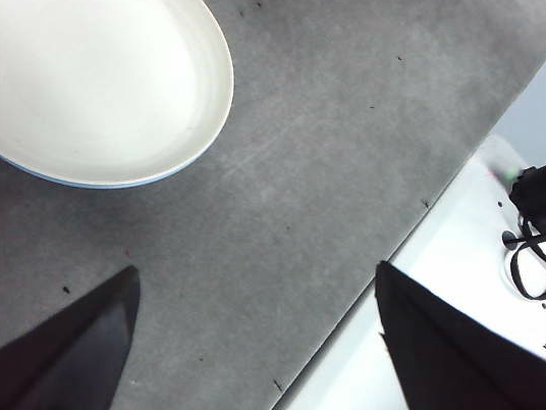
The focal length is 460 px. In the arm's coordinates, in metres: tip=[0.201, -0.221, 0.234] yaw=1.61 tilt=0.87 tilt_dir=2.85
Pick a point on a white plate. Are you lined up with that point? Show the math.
White plate: pixel (75, 55)
Spot straight below the gripper: (144, 346)
Gap right in the picture ≈ -0.073 m
Gap up in the picture ≈ 0.196 m
Picture right, in the arm's axes = (cos(yaw), sin(yaw)) = (cos(1.61), sin(1.61)) = (-0.039, 0.999)
Picture up, in the arm's axes = (-sin(yaw), cos(yaw)) = (-0.999, -0.039)
Move = gap right × picture right + gap up × picture up = -0.073 × (-0.039, 0.999) + 0.196 × (-0.999, -0.039) = (-0.193, -0.081) m
Goal = tip + move = (0.201, -0.221) + (-0.193, -0.081) = (0.008, -0.302) m
Distance to move = √((-0.193)² + (-0.081)²) = 0.209 m
Lined up (within 0.02 m)? 0.209 ≥ 0.02, so no
